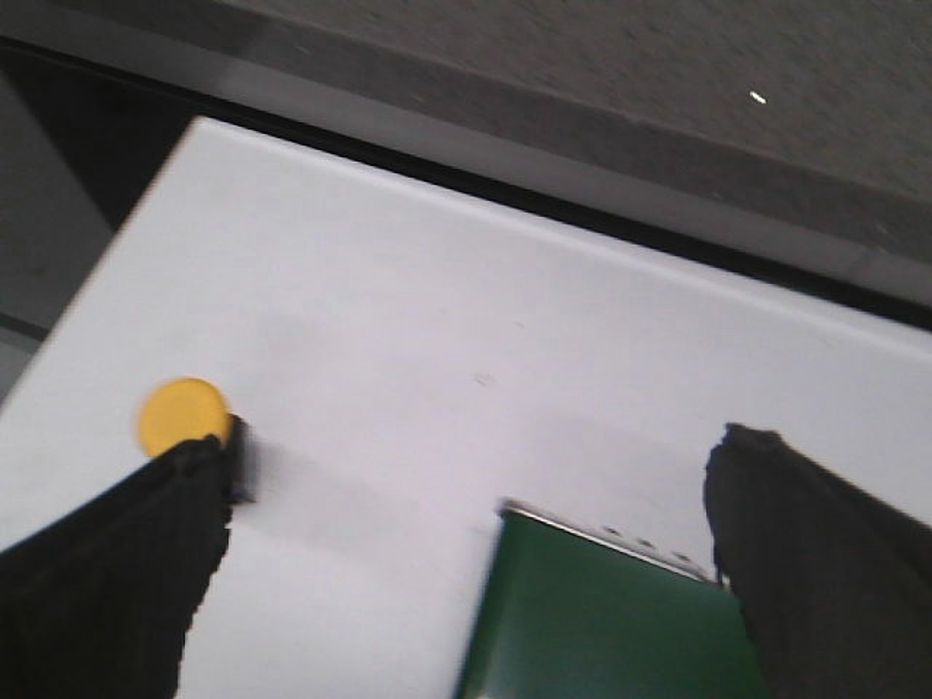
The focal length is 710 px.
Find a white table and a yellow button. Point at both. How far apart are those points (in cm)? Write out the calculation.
White table: at (437, 337), depth ~ 39.8 cm
Yellow button: at (184, 414), depth ~ 29.1 cm
Offset across the image ~ 10.2 cm
Depth offset = 39.8 - 29.1 = 10.7 cm
Total distance = sqrt(offset across the image**2 + depth offset**2) = sqrt(10.2**2 + 10.7**2) = 14.8 cm
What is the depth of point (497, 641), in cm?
26.2
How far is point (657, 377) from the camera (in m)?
0.391
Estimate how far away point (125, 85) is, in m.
0.475
